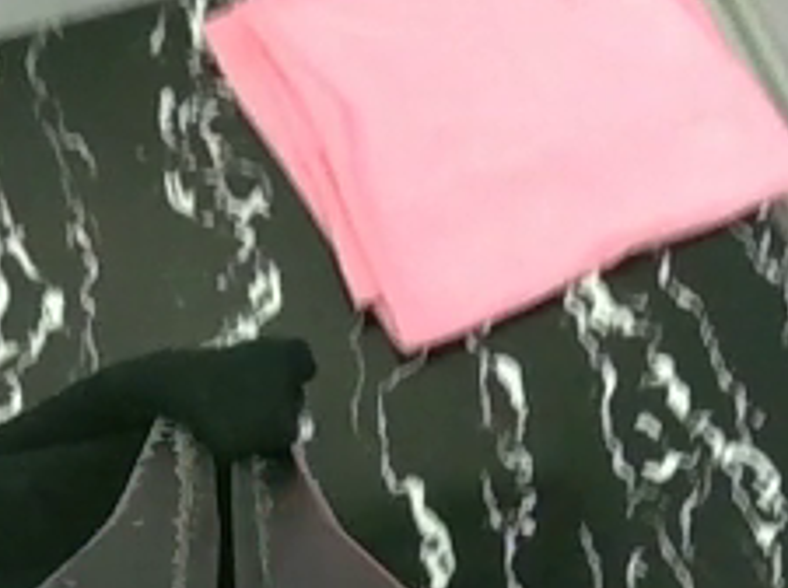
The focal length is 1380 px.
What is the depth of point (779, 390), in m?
0.618
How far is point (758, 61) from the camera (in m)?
0.743
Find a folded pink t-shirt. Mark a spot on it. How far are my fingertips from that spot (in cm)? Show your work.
Where the fingertips would meet: at (225, 449), depth: about 14.9 cm
Folded pink t-shirt: at (509, 92), depth: about 69.6 cm
Ahead = object depth - fingertip depth = 69.6 - 14.9 = 54.7 cm
Right of the fingertips: about 13.8 cm
Down from the fingertips: about -11.0 cm
Distance = sqrt(ahead^2 + right^2 + down^2) = sqrt(54.7^2 + 13.8^2 + (-11.0)^2) = 57.5 cm
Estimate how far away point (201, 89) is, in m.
0.743
